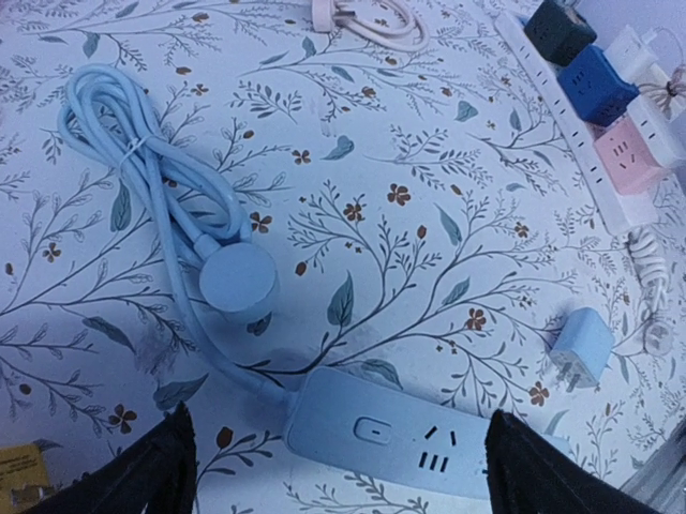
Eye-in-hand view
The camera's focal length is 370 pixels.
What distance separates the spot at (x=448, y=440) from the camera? Maybe 16.1 centimeters.
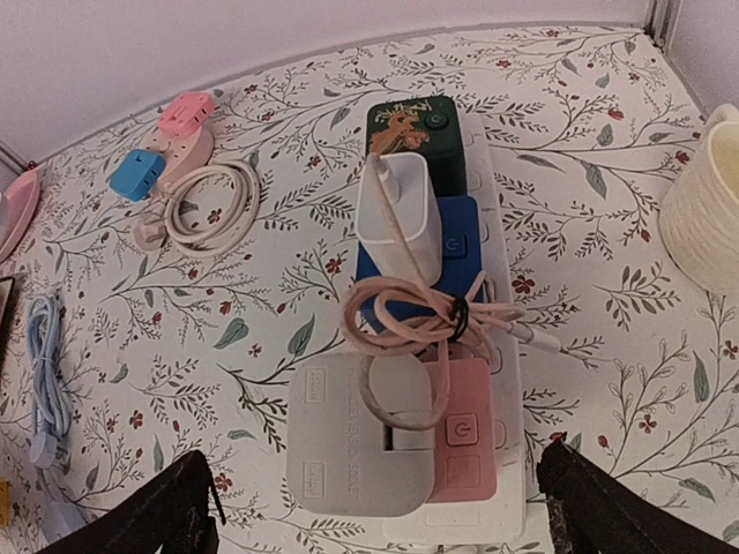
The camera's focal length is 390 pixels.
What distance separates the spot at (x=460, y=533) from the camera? Maybe 17.2 centimeters.
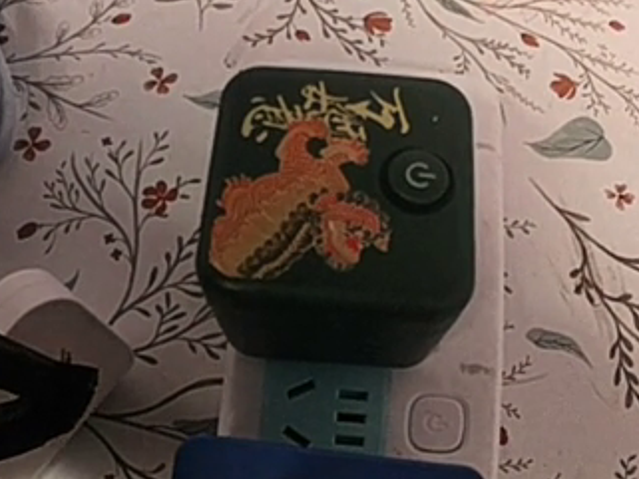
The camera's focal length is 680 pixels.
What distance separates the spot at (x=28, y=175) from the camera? Maybe 23.7 centimeters.
